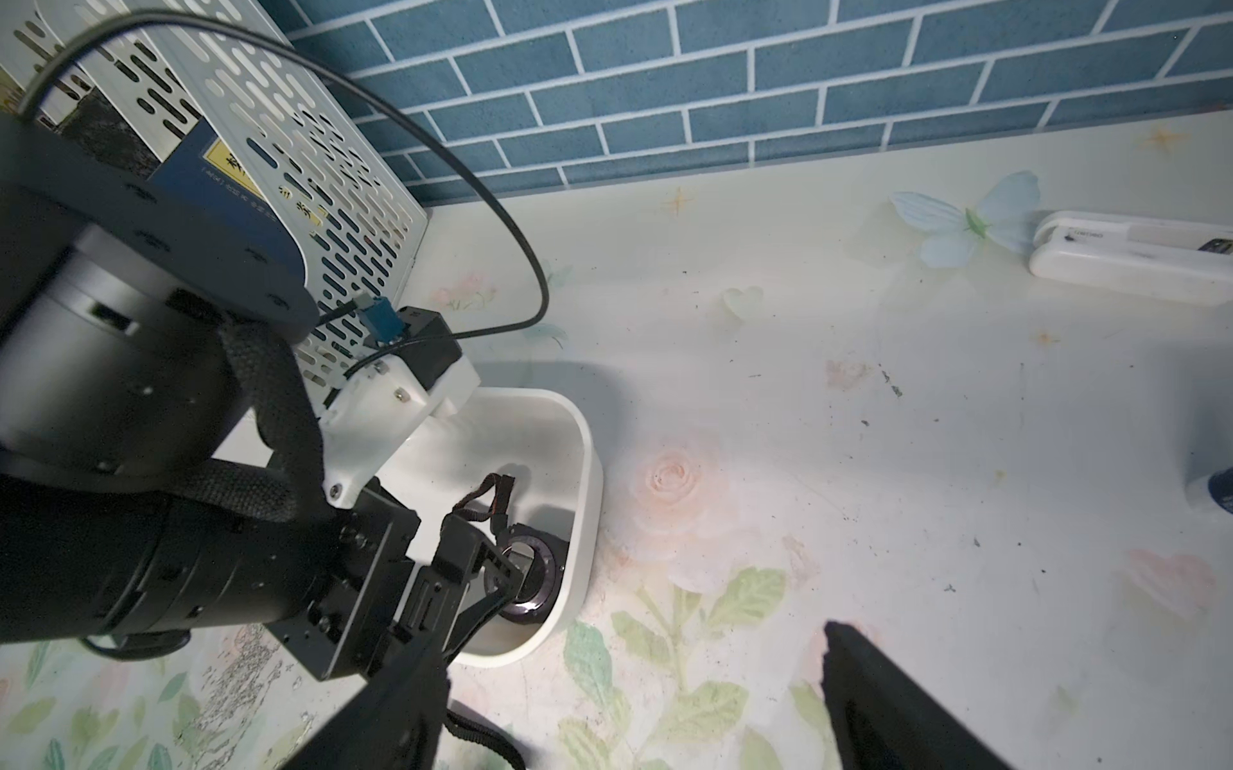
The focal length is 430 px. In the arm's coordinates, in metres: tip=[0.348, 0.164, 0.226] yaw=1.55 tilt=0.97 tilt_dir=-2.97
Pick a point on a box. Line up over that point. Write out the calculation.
Box: pixel (590, 479)
Going straight down, the gripper lands at: (714, 645)
Gap right in the picture ≈ -0.068 m
Gap up in the picture ≈ 0.090 m
Picture right, in the arm's axes = (cos(yaw), sin(yaw)) = (cos(1.55), sin(1.55)) = (0.021, 1.000)
Picture up, in the arm's axes = (-sin(yaw), cos(yaw)) = (-1.000, 0.021)
Move = gap right × picture right + gap up × picture up = -0.068 × (0.021, 1.000) + 0.090 × (-1.000, 0.021) = (-0.091, -0.066) m
Target = tip + move = (0.348, 0.164) + (-0.091, -0.066) = (0.257, 0.098) m
Distance to move = √((-0.091)² + (-0.066)²) = 0.112 m
Lined up before moving (within 0.02 m)? 0.112 ≥ 0.02, so no
